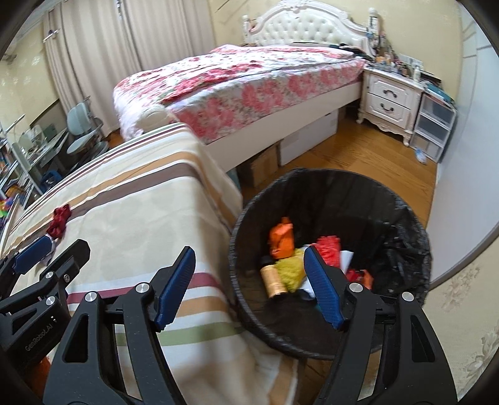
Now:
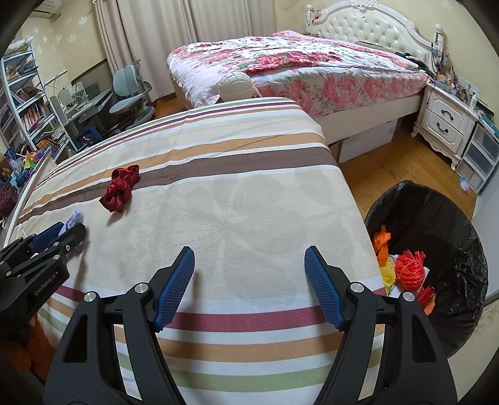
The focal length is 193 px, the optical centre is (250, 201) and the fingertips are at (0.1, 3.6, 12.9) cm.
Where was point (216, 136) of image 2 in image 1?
[117, 171]
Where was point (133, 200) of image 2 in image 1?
[66, 229]
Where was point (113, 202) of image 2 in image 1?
[54, 232]
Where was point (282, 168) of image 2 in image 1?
[148, 187]
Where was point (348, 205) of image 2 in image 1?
[181, 207]
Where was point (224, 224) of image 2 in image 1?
[104, 235]
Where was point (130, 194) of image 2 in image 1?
[65, 225]
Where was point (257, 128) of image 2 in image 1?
[143, 159]
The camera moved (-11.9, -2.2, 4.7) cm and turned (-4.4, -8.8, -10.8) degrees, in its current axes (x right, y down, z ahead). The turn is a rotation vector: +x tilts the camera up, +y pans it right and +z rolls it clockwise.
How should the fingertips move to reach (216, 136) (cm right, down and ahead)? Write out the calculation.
Same point in image 1: (117, 171)
Lens distortion: too large to triangulate
Estimated depth ≈ 23.2 cm
Right of the camera ≈ -4.2 cm
Down from the camera ≈ -8.3 cm
Offset = (right, down, depth) − fingertips = (-4.2, -8.3, 23.2) − (0.1, 3.6, 12.9) = (-4.3, -11.9, 10.3) cm
Would closing now pinch that exact spot? no
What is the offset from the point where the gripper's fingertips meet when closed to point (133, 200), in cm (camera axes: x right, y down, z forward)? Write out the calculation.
Same point in image 1: (66, 229)
Lens distortion: too large to triangulate
Estimated depth ≈ 17.9 cm
Right of the camera ≈ -12.6 cm
Down from the camera ≈ 0.0 cm
Offset = (right, down, depth) − fingertips = (-12.6, 0.0, 17.9) − (0.1, 3.6, 12.9) = (-12.7, -3.6, 5.0) cm
Would closing now pinch that exact spot? no
